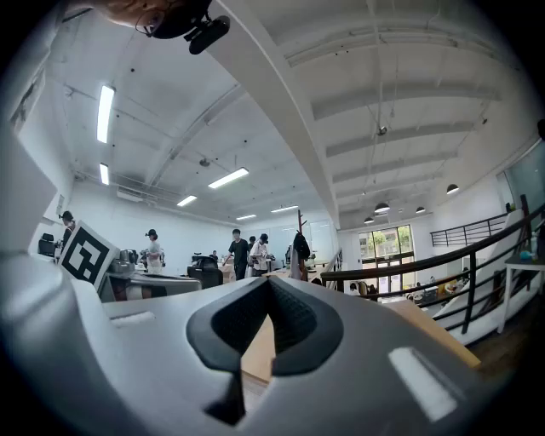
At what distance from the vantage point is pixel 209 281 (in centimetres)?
120.4

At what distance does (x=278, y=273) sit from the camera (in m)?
2.336

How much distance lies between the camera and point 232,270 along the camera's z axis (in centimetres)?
397.8

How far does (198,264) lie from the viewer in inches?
49.73
